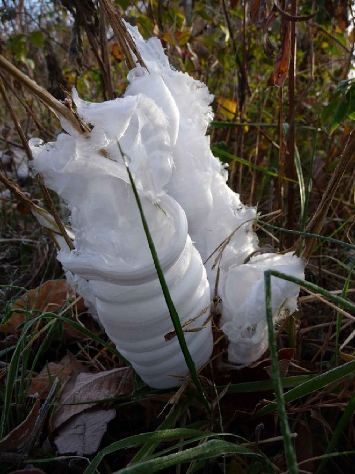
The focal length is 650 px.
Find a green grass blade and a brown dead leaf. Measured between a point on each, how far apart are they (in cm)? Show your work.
Green grass blade: at (167, 294), depth ~ 23.7 cm
Brown dead leaf: at (91, 392), depth ~ 29.8 cm
Difference across the image ~ 6.2 cm
Depth difference = 29.8 - 23.7 = 6.1 cm
Distance = sqrt(difference across the image**2 + depth difference**2) = sqrt(6.2**2 + 6.1**2) = 8.7 cm
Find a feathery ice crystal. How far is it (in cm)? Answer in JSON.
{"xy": [170, 218], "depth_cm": 25.9}
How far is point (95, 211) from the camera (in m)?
0.251
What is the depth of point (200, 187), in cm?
29.5
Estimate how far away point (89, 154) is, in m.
0.243
